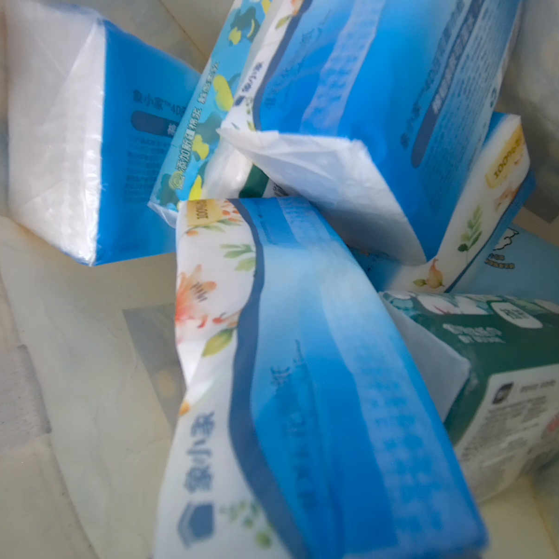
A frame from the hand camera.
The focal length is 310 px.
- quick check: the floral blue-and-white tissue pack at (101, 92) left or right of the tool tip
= left
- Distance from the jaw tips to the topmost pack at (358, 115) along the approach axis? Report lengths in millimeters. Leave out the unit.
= 34
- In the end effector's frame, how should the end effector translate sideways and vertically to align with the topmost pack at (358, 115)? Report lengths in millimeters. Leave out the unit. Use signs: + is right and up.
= [9, 87]
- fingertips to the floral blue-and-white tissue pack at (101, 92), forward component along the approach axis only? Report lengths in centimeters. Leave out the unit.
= 8.1
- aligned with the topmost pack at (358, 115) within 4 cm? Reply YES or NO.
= NO
